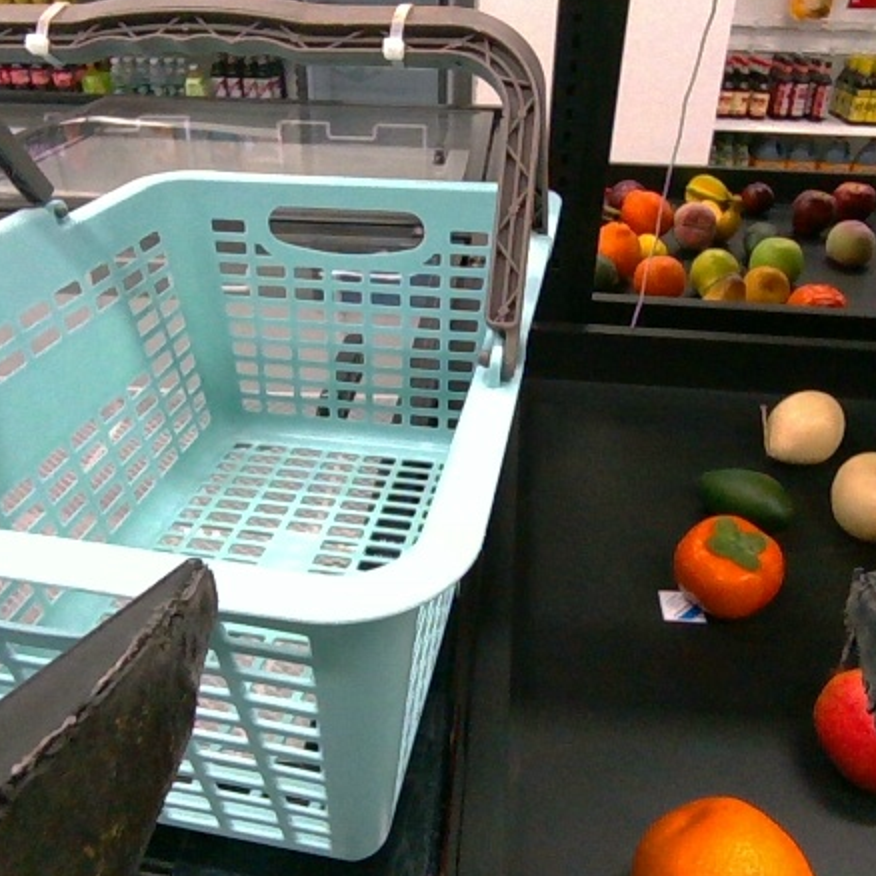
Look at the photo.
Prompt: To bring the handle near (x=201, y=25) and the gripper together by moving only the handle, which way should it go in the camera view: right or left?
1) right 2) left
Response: 1) right

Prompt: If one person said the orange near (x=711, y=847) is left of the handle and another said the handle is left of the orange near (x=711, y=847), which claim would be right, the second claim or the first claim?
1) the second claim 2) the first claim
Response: 1) the second claim

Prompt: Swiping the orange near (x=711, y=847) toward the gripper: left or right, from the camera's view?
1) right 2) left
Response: 2) left

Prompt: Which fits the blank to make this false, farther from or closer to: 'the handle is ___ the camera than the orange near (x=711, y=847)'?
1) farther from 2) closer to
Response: 1) farther from

